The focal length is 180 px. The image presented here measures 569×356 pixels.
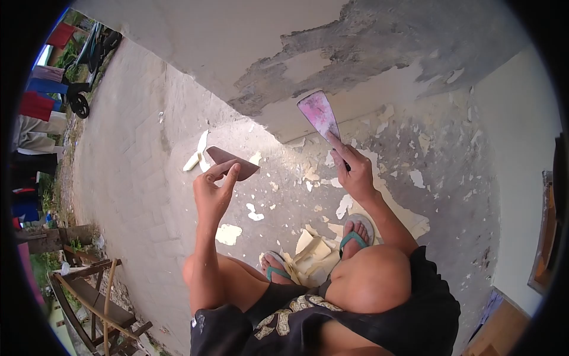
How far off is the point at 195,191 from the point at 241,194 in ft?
1.24

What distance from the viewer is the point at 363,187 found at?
12.45 inches

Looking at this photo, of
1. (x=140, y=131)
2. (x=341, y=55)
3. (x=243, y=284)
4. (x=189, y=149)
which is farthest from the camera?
(x=140, y=131)

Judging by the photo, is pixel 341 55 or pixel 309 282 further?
pixel 309 282

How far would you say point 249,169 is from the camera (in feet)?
1.26

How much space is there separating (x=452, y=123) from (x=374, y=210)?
0.52 metres

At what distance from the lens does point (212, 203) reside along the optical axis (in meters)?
0.28

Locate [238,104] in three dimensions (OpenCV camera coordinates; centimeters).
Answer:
(-7.9, -11.5, 25.9)

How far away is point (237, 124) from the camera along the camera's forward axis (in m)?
0.72

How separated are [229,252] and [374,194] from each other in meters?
0.61

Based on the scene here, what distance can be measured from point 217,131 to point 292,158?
38.1 cm

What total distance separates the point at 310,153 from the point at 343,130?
0.444 feet

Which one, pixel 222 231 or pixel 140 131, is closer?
pixel 222 231

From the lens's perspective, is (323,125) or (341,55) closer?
(341,55)

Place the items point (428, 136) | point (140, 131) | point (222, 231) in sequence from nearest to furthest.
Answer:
1. point (428, 136)
2. point (222, 231)
3. point (140, 131)

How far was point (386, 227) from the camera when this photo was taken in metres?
0.32

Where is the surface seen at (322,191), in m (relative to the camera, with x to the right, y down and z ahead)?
(0.107, 0.040, 0.592)

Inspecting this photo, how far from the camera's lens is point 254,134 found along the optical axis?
669mm

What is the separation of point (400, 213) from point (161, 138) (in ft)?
4.09

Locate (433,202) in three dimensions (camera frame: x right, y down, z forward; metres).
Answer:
(0.492, 0.079, 0.477)

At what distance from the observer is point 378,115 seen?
51.2 cm

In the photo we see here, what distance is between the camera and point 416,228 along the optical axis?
49.2 centimetres

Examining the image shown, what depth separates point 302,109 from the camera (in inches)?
11.24
